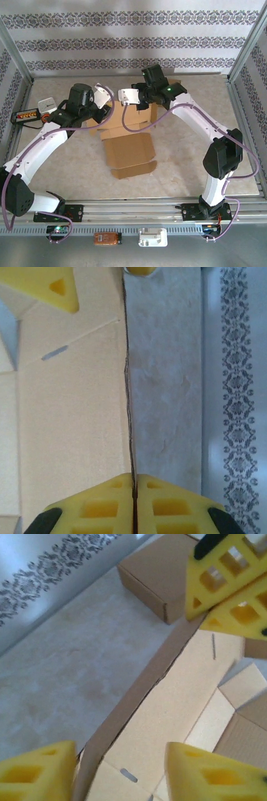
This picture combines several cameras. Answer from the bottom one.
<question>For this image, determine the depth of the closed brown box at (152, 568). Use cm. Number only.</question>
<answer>43.6</answer>
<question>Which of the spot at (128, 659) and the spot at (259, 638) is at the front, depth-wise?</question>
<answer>spot at (259, 638)</answer>
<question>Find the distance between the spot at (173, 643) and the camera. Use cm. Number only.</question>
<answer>11.8</answer>
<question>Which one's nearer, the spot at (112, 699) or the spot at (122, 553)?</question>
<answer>spot at (112, 699)</answer>
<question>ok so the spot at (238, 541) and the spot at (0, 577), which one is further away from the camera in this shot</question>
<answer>spot at (0, 577)</answer>
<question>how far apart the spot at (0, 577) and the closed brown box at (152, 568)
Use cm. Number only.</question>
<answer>28.2</answer>
